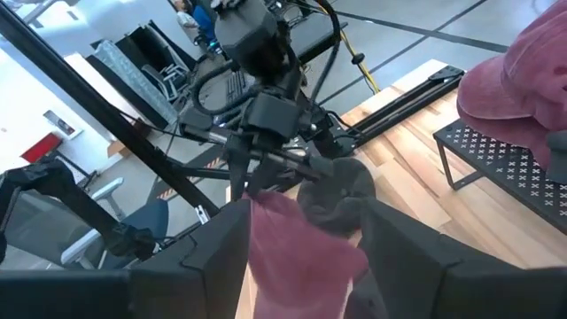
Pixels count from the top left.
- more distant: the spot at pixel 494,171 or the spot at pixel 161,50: the spot at pixel 161,50
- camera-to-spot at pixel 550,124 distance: 0.287 meters
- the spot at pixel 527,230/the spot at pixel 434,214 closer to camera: the spot at pixel 527,230
